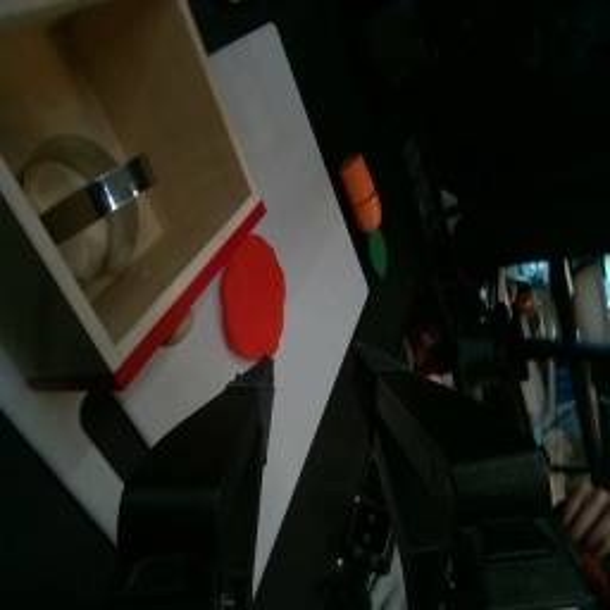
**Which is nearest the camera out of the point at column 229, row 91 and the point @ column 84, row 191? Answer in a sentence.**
The point @ column 84, row 191 is closer.

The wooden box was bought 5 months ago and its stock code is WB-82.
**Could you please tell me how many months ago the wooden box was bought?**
5 months ago.

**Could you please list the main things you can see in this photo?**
I can see a wooden box or drawer with a shiny metal band inside, a flat red oval object, a white board, an orange toy carrot with a green top, and black gripper jaws.

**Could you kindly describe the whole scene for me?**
Two black gripper jaws point towards a white board on a dark surface, with a flat red object and an open wooden box with a red edge on the board. An orange carrot-like toy with a green top lies beside the board. The lighting is dim, and the background on the right is cluttered, with part of a person's hand visible.

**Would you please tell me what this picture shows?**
It shows a black gripper reaching towards a white board that holds a flat red object and an open wooden box.

